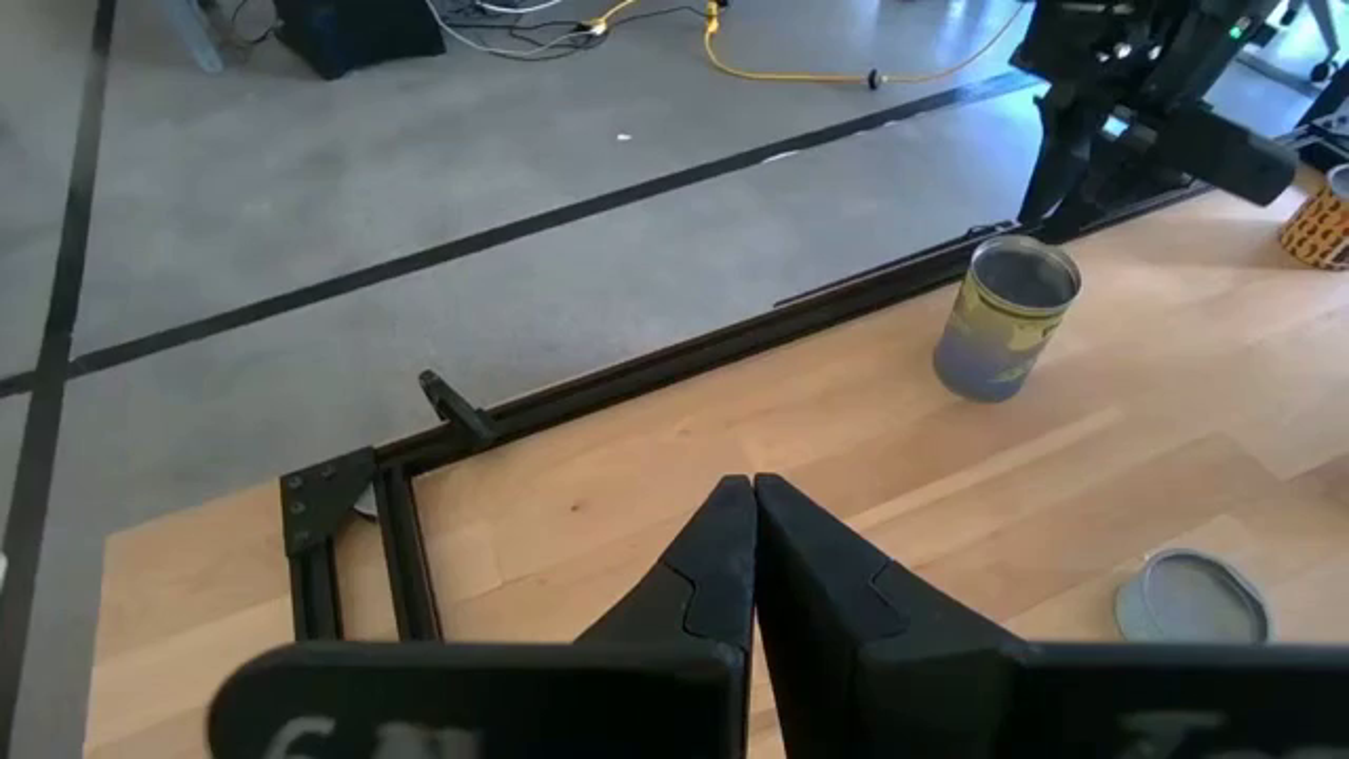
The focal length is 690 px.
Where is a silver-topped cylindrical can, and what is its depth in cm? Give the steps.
Position in the image: (1023, 281)
Opposite edges: (975, 400), (1038, 241)
Apparent span = √((1038 - 975)² + (400 - 241)²) = 171 px
Real span ≈ 11.6 cm
Depth = focal length · real span / apparent span = 690 · 11.6 / 171 = 46.8 cm
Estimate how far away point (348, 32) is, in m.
2.344
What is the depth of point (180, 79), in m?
2.473
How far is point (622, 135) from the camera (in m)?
2.181
